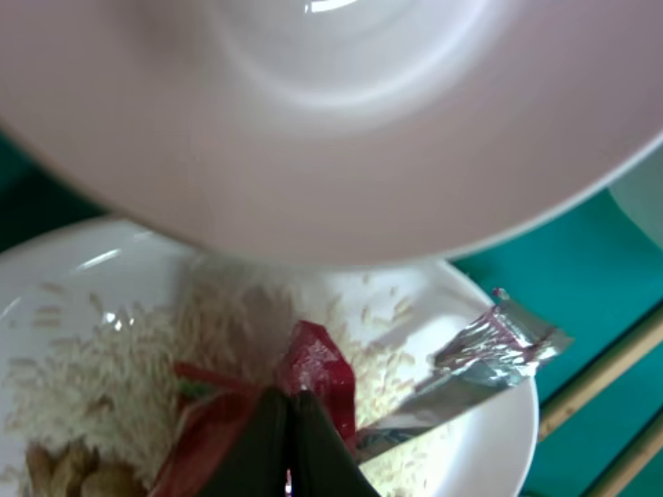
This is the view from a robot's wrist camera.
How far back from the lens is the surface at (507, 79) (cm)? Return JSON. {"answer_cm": 9.2}
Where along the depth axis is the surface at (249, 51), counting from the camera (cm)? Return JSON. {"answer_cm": 9.5}
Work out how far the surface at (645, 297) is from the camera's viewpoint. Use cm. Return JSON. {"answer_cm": 15.3}
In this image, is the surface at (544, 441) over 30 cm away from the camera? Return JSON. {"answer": false}
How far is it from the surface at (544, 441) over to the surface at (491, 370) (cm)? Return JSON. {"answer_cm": 6.9}
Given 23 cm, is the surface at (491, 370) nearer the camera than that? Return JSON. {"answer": true}
